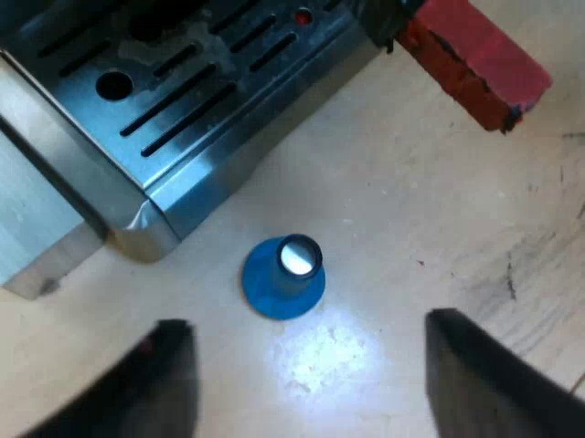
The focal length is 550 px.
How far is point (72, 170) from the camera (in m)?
0.288
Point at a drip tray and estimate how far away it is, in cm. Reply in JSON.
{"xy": [183, 100], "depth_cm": 30.3}
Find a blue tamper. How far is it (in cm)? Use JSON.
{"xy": [285, 276], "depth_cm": 27.7}
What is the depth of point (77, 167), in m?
0.288
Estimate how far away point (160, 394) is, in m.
0.091
